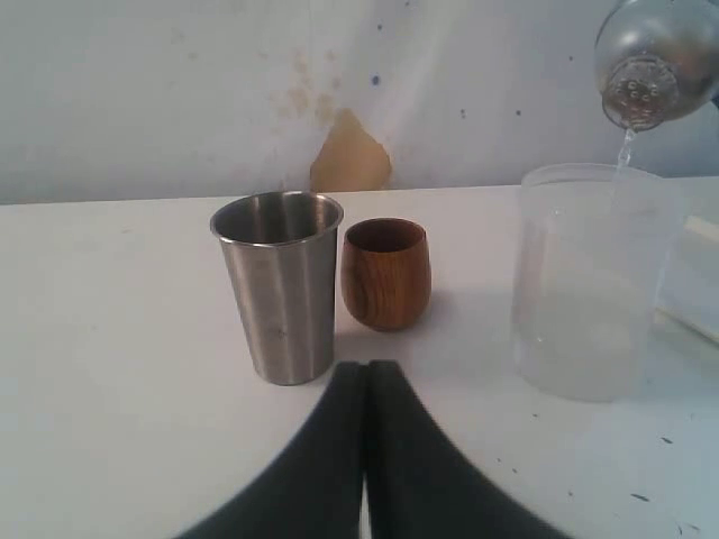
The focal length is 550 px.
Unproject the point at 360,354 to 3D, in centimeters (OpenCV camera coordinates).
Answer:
(0.2, 8.7, 43.7)

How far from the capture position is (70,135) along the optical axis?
0.710 meters

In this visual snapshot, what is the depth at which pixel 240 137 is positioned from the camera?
719 mm

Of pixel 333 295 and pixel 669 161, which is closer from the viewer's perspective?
pixel 333 295

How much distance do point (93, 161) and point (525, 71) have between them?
56.3 centimetres

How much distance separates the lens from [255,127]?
71.2cm

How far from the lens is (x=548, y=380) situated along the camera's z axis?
0.391 metres

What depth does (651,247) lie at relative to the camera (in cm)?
31.5

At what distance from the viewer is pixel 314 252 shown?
1.132 ft

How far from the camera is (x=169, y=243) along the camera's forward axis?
623mm

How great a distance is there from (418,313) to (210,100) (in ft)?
1.328

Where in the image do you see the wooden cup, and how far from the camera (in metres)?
(385, 273), 0.429 metres

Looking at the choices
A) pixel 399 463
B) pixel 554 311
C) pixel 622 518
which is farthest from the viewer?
pixel 554 311

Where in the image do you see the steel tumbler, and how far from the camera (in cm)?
[279, 286], 34.9 cm

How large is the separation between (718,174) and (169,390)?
2.481ft

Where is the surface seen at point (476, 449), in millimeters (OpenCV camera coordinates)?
(75, 129, 349)

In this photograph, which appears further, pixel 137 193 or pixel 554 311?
pixel 137 193

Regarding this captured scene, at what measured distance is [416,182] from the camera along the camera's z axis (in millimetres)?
763

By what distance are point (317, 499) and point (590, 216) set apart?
1.001ft
